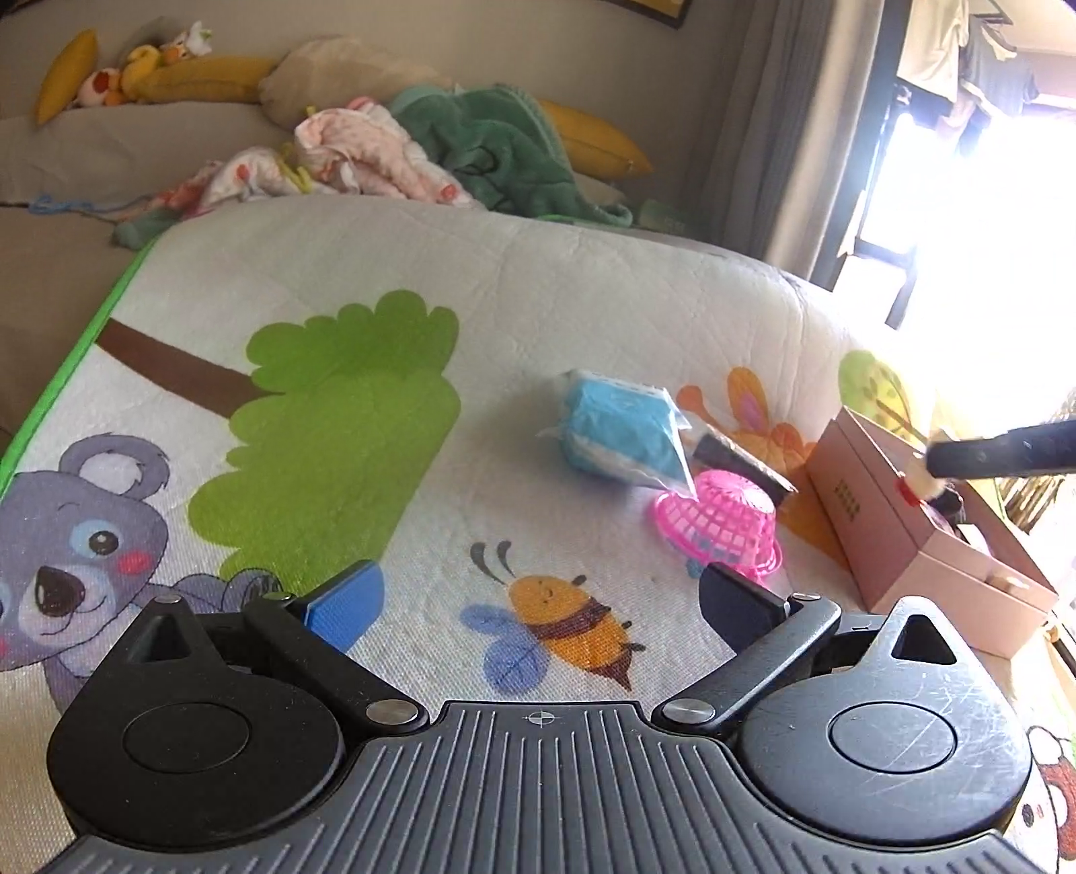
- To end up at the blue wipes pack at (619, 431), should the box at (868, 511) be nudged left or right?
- left
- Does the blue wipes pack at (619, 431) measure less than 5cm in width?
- no
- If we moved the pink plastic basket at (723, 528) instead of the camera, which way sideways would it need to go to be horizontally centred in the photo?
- left
